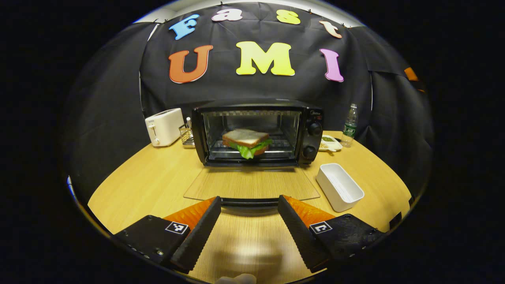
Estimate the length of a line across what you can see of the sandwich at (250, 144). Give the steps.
True size ≈ 13.7 cm
Edges: (222, 139), (268, 148)
Apparent size = √((268 - 222)² + (148 - 139)²) = 47 px
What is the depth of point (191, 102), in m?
0.620
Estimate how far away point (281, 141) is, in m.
0.397
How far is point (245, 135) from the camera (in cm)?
36.1
